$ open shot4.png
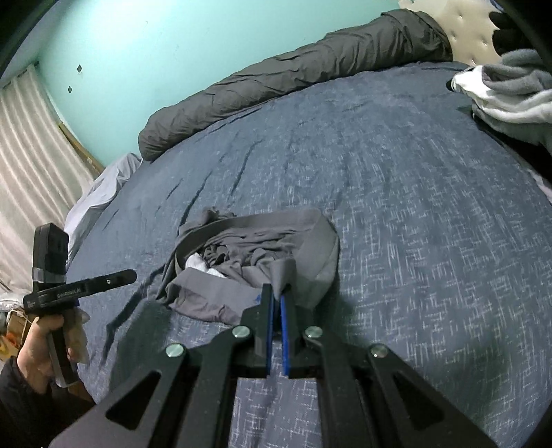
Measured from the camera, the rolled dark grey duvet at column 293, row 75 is 0.69 meters away.
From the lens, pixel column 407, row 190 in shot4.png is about 0.22 meters away.
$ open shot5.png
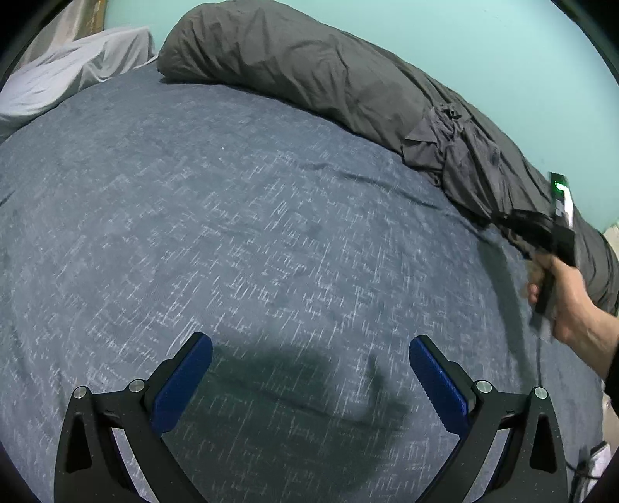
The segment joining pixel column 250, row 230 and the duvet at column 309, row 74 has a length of 0.33 meters.
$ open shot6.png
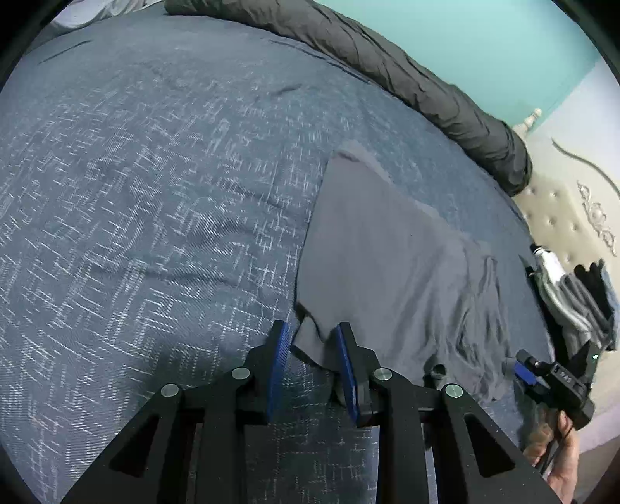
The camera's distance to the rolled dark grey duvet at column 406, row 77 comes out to 0.61 meters.
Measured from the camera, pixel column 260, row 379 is 0.08 meters away.
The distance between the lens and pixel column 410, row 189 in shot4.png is 0.22 meters.
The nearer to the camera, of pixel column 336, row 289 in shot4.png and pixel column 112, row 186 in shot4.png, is pixel column 336, row 289 in shot4.png.
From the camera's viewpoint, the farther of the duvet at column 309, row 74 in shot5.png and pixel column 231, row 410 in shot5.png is the duvet at column 309, row 74 in shot5.png.
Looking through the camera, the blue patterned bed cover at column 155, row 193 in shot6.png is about 0.12 meters away.
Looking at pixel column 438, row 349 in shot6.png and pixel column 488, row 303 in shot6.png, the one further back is pixel column 488, row 303 in shot6.png.
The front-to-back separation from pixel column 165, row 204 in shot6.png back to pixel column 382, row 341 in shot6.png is 0.03 meters.
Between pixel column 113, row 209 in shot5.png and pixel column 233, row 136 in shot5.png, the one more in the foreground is pixel column 113, row 209 in shot5.png.
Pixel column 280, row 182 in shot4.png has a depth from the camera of 0.35 meters.
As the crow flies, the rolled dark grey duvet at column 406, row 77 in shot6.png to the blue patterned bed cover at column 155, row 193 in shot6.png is 0.89 meters.
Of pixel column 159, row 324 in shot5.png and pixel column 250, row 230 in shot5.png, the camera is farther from pixel column 250, row 230 in shot5.png.
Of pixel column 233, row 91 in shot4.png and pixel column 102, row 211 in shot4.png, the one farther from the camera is pixel column 102, row 211 in shot4.png.
